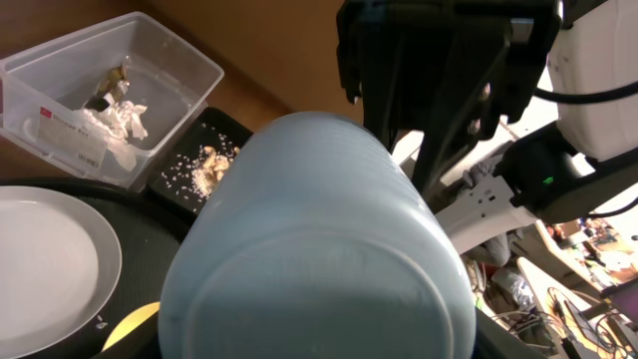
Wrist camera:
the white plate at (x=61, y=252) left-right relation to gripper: left
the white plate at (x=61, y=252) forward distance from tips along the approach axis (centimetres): 22.4
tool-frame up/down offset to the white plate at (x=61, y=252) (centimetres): 16.6 down
